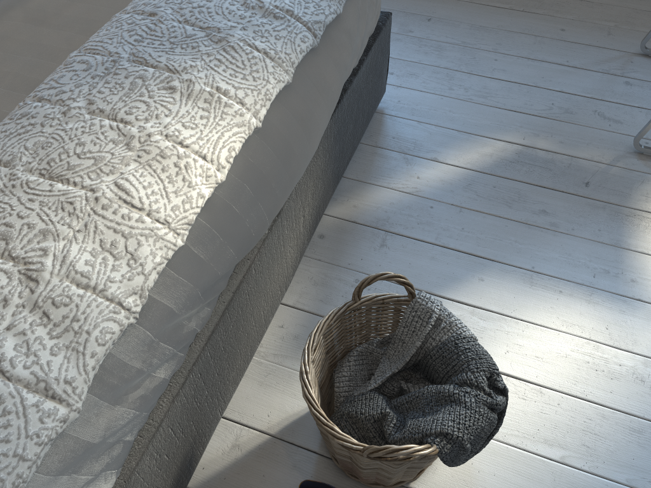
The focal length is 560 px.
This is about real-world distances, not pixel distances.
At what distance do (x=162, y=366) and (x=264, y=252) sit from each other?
35 centimetres

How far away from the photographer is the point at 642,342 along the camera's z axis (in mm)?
1328

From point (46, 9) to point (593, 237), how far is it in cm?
144

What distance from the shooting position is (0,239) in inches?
30.3

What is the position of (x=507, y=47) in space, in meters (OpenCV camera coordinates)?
(0.67, -0.76, 2.07)

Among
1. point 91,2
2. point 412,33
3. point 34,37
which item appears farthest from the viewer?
point 412,33

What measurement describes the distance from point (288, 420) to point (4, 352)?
67 centimetres

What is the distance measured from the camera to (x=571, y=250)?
1496mm

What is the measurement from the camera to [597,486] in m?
1.13

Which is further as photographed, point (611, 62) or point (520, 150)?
point (611, 62)

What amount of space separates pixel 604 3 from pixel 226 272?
6.80ft

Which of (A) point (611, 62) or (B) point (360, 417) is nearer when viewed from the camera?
(B) point (360, 417)

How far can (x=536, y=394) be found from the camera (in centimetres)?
125

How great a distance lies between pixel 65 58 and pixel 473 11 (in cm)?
168

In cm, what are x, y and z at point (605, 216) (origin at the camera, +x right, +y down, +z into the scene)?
(78, -10, 157)

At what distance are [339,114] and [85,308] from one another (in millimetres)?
872

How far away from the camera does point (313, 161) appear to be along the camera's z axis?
4.32 ft

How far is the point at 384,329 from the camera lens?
114 centimetres

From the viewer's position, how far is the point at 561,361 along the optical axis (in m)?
1.30

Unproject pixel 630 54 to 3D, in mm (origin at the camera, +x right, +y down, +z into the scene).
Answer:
(1098, -719, 2031)

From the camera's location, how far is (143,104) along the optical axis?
936 mm

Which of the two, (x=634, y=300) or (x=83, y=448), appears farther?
(x=634, y=300)

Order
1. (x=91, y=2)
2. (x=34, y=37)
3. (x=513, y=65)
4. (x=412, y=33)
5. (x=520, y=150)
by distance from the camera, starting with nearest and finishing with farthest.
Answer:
(x=34, y=37) < (x=91, y=2) < (x=520, y=150) < (x=513, y=65) < (x=412, y=33)
